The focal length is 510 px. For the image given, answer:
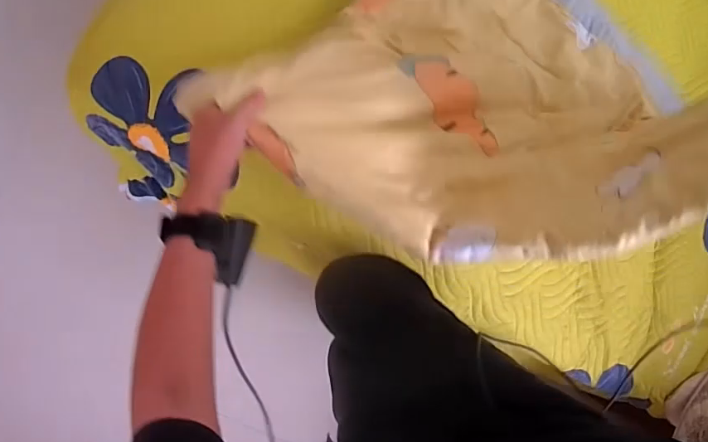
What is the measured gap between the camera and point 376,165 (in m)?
0.562

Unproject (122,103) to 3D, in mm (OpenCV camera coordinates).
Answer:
(-355, -173, 708)

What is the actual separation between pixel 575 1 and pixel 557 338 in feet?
2.006

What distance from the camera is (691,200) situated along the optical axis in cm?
42.1

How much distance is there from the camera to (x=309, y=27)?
735mm

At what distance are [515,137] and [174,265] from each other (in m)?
0.531

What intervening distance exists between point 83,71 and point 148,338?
561 millimetres

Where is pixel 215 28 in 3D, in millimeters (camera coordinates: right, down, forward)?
(-213, -288, 716)

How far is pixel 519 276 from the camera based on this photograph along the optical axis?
842mm

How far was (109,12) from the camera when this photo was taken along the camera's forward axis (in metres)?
0.727

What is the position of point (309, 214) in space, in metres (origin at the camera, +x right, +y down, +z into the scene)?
(-0.066, -0.009, 0.764)

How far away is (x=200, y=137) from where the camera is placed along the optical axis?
486 millimetres

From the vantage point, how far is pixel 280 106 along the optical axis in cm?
53.1

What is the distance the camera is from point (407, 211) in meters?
0.557

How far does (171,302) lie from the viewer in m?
0.408
